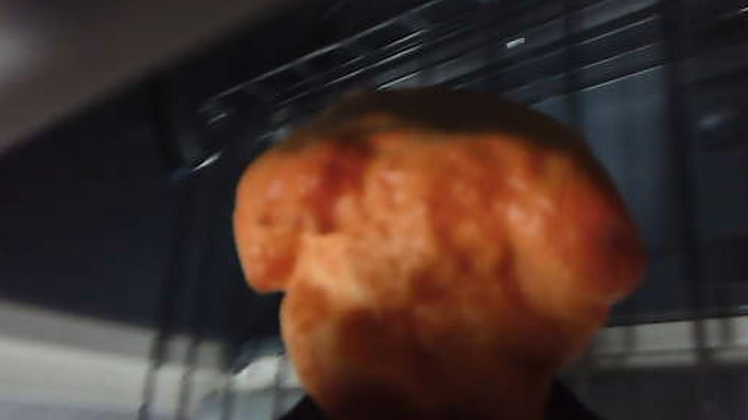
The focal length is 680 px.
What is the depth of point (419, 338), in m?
0.071
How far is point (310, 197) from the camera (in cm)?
7.4
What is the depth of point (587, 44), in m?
0.235
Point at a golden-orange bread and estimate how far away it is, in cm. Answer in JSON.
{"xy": [447, 239], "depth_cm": 7.1}
